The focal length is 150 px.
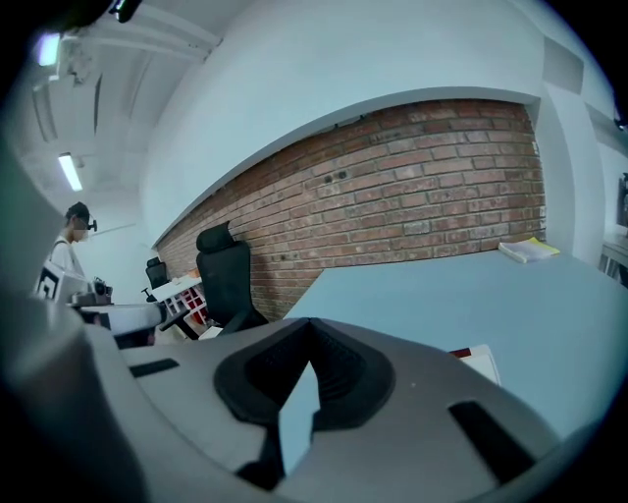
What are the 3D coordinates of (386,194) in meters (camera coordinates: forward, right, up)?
(0.590, 0.313, 0.229)

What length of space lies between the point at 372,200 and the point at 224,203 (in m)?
1.059

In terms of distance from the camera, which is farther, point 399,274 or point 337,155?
point 337,155

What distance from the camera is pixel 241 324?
57.8 centimetres

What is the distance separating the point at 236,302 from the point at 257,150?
88.3 centimetres

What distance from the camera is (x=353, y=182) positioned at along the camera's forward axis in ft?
2.081

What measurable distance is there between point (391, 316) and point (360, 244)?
40.1 cm

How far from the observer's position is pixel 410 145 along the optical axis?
0.488 meters

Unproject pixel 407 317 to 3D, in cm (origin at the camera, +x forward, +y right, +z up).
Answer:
(32.7, 24.3, -18.5)

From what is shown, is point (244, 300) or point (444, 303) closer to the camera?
point (444, 303)

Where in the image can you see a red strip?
(461, 353)

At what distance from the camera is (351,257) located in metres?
0.734

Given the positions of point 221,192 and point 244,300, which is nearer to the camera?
point 244,300

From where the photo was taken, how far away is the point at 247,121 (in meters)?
0.611

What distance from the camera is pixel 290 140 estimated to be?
2.038ft

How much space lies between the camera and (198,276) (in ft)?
4.285

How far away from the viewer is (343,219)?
70.0 centimetres

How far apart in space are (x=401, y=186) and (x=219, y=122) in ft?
3.693
